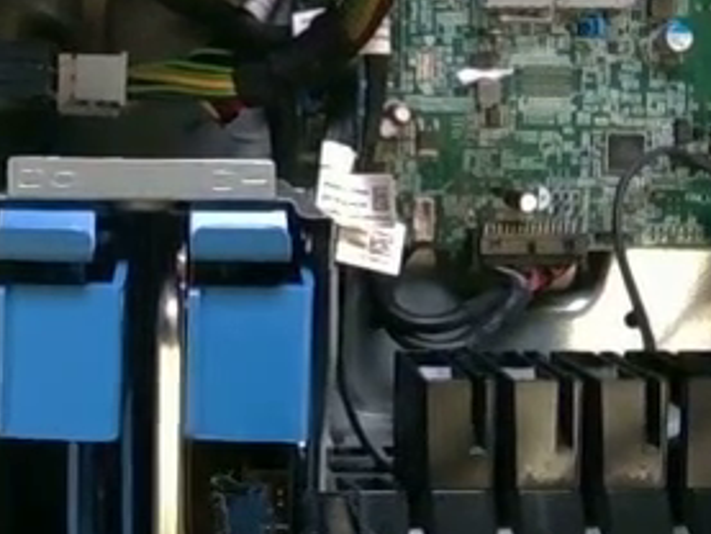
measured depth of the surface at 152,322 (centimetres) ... 17.7
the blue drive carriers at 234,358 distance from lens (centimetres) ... 17.1
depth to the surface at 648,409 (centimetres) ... 25.4
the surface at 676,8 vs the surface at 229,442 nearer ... surface at 229,442
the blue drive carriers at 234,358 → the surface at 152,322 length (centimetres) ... 1.7
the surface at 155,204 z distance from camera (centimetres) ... 16.8
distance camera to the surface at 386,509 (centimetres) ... 24.3
